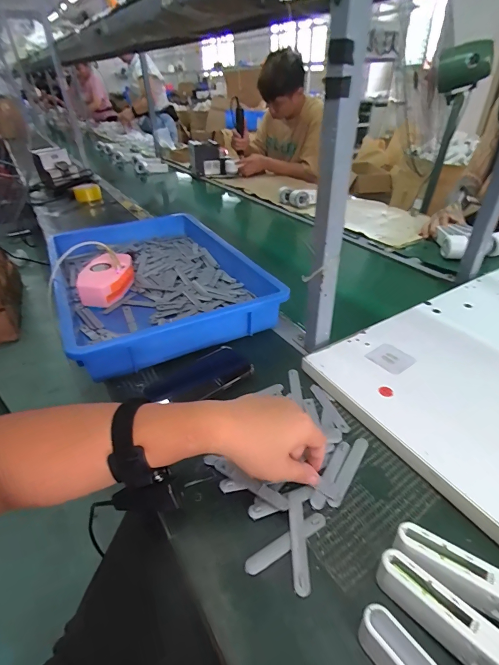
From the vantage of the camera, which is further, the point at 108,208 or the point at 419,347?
the point at 108,208

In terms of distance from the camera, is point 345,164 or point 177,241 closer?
point 345,164

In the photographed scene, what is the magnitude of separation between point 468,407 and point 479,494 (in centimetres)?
14.8

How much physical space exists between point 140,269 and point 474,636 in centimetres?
79.9

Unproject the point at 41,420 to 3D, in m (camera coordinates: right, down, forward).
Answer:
(-0.198, 0.084, 0.333)

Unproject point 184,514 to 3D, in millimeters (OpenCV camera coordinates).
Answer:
(-71, 199, 381)

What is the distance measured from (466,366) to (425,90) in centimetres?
141.8

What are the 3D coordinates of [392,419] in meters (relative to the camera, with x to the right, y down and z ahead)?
(0.272, 0.165, 0.664)

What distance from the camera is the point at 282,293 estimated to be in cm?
61.1

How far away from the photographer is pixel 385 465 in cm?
42.6

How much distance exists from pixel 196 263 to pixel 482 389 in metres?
0.656

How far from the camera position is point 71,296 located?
2.546 feet

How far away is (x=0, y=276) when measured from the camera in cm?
190.7

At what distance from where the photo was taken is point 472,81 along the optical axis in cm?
133.3

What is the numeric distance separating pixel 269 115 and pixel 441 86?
0.721 meters

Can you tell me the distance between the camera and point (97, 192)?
1371 millimetres

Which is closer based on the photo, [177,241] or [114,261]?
[114,261]

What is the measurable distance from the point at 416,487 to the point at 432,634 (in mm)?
142

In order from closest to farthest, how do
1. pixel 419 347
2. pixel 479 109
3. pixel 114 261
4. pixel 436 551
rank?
pixel 436 551 → pixel 419 347 → pixel 114 261 → pixel 479 109

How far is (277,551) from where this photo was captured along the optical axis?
1.148 ft

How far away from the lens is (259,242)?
1.811 meters

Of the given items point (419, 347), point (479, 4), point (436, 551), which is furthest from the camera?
point (479, 4)

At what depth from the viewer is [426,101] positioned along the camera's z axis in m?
1.495
